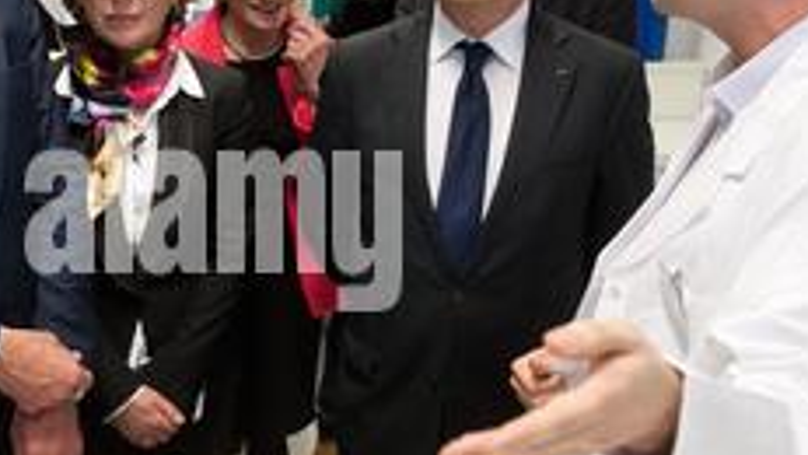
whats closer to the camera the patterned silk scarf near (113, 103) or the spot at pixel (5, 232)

The spot at pixel (5, 232) is closest.

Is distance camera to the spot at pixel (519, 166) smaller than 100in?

Yes.

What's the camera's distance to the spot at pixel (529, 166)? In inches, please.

61in.

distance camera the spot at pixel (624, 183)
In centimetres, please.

Depth: 160cm.

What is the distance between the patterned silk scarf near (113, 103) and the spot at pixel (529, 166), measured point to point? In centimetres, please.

My estimate is 58cm.

